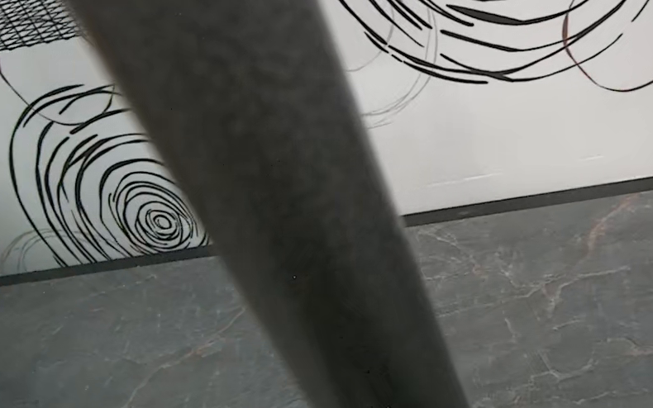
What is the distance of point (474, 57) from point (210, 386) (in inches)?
13.97

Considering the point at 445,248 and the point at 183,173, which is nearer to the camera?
the point at 183,173

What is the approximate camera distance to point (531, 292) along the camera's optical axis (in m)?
0.441

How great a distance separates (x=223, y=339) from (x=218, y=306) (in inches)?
1.83

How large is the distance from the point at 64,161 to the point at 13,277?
0.189 metres

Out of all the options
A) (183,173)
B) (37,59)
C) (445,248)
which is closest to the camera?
(183,173)

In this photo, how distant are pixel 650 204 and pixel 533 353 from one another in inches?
6.84

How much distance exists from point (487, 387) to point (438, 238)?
162 millimetres

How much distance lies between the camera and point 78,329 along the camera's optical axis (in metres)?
0.658

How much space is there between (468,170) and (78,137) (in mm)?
429

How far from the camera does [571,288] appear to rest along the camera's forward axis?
427 mm

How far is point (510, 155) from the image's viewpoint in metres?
0.541

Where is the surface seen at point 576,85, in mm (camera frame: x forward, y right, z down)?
(485, 239, -105)

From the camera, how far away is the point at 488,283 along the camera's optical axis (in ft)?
1.537

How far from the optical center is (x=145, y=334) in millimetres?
609

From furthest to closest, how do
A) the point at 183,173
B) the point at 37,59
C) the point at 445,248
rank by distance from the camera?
the point at 37,59, the point at 445,248, the point at 183,173

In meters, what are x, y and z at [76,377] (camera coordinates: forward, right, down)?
(0.600, -0.217, 0.143)

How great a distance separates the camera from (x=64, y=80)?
0.645 meters

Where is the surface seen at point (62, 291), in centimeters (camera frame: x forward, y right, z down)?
(72.6, -28.2, 8.4)

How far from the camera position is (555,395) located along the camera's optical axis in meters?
0.374

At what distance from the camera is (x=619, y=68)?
0.463 m
